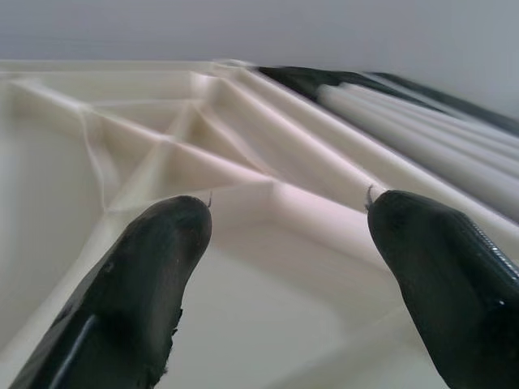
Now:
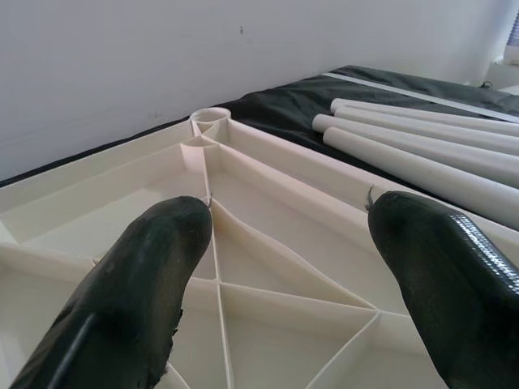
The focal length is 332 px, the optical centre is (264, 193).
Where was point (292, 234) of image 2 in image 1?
[241, 140]
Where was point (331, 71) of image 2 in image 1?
[363, 72]
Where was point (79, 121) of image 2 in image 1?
[124, 42]
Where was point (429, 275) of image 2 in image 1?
on the gripper
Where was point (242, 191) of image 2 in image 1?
[223, 112]
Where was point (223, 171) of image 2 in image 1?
[217, 99]
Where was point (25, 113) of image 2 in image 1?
[84, 20]
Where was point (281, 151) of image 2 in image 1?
[270, 95]
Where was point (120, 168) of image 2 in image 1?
[136, 72]
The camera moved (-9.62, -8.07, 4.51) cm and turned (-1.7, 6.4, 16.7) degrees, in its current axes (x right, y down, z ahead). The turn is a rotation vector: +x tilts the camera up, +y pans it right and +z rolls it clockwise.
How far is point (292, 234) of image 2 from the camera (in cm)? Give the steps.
Match in image 1: (241, 140)
Lens distortion: small
With the camera's turn undone = (241, 140) rotated by (1.7, -6.4, -16.7) degrees = (187, 144)
Shift in x = 187 - 292 = -105 px
Pixels from centre = 187 - 264 = -77 px
Depth = (focal length * move right - pixels from centre * move ahead) / shift = (332 * (-9.62) - (-77) * 4.51) / (-105) = (-3193.84 - (-347.27)) / (-105) = -2846.57 / (-105) = 27.1 cm
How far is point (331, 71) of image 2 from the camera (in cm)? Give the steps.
Match in image 1: (363, 72)
Lens distortion: small
With the camera's turn undone = (363, 72) rotated by (1.7, -6.4, -16.7) degrees = (286, 46)
Shift in x = 286 - 331 = -45 px
Pixels from centre = 286 - 264 = 22 px
Depth = (focal length * move right - pixels from centre * move ahead) / shift = (332 * (-9.62) - 22 * 4.51) / (-45) = (-3193.84 - 99.22) / (-45) = -3293.06 / (-45) = 73.2 cm
